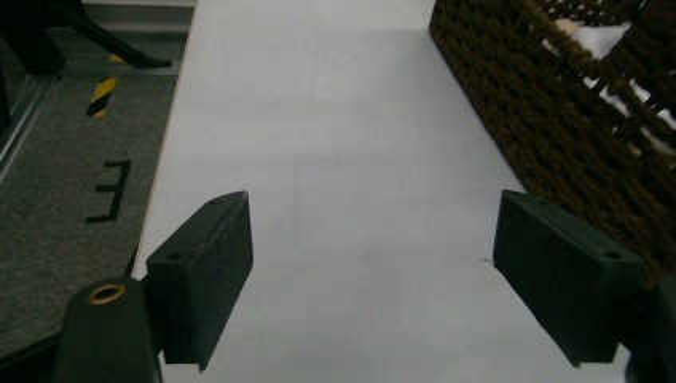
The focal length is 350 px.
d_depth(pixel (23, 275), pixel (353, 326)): 60.5 centimeters
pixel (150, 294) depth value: 6.5 centimeters
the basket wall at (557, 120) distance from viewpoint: 17.9 centimeters
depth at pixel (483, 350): 14.8 centimeters
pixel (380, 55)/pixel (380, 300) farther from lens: pixel (380, 55)
